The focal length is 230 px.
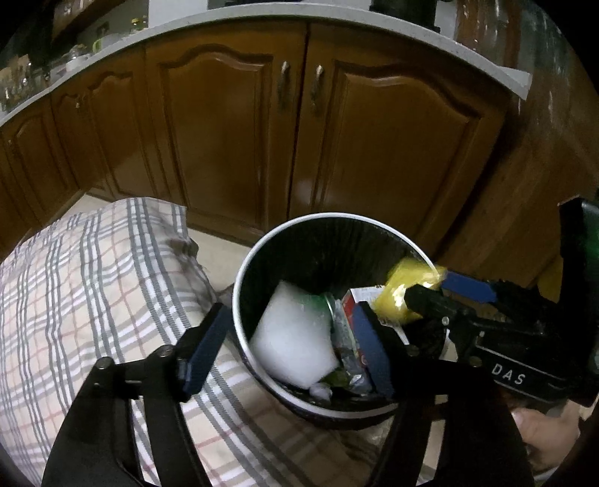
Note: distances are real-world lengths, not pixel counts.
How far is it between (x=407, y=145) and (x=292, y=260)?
0.380 metres

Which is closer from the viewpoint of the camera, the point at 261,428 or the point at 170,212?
the point at 261,428

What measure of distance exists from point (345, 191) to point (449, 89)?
0.363m

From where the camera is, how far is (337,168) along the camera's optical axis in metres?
0.522

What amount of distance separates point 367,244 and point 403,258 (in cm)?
4.7

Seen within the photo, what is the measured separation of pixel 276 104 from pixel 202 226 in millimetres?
571

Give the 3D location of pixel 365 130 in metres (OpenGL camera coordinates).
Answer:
(0.163, 0.248, -0.431)

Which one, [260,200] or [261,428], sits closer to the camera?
[261,428]

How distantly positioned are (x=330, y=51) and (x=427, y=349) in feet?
1.641

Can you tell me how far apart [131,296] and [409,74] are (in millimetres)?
553

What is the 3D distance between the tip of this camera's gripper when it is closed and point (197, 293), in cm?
11.7

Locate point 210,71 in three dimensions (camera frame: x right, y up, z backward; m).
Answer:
(-0.184, 0.412, -0.408)

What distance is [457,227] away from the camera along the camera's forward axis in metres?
0.565

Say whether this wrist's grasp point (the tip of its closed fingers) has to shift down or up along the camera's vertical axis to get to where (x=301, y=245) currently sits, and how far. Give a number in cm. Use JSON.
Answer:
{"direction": "up", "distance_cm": 3.6}

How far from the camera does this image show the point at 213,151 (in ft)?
1.922

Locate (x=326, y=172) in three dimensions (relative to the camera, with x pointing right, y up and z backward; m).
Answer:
(0.093, 0.179, -0.539)

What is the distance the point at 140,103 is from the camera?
50.6cm

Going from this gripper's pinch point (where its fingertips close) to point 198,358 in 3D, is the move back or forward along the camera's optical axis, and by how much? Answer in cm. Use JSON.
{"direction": "back", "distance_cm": 5.5}

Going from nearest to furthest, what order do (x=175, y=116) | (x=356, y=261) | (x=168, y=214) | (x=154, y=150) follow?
1. (x=356, y=261)
2. (x=168, y=214)
3. (x=175, y=116)
4. (x=154, y=150)

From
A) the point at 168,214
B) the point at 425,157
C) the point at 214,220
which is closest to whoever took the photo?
the point at 168,214

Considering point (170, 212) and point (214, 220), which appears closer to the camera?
point (170, 212)

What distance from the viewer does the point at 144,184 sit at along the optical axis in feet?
2.547

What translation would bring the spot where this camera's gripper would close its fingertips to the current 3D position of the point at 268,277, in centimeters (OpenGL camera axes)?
(-2.1, 0.2, -11.1)

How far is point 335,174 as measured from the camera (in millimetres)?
536

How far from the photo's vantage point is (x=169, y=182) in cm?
72.8

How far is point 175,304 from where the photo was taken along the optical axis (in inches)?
7.00

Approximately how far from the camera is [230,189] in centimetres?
67.3
